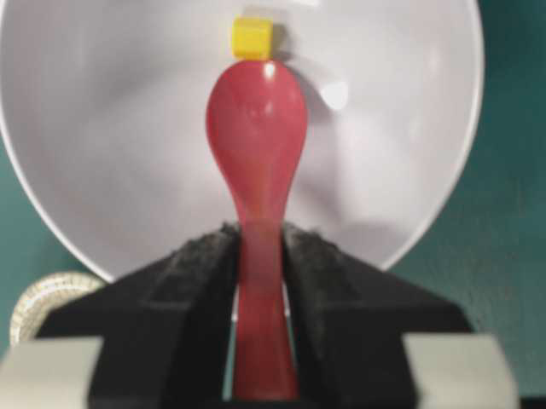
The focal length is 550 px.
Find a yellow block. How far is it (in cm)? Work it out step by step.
Position in the image: (253, 38)
Edge pixels: (232, 38), (272, 38)
Span in the image = 272 − 232 = 40 px
Actual span ≈ 1.6 cm
Distance from the camera = focal length × actual span ÷ span in the image = 550 × 1.6 ÷ 40 = 22.0 cm
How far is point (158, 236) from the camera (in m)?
0.222
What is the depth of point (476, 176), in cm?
25.1
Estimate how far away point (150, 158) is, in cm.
24.0
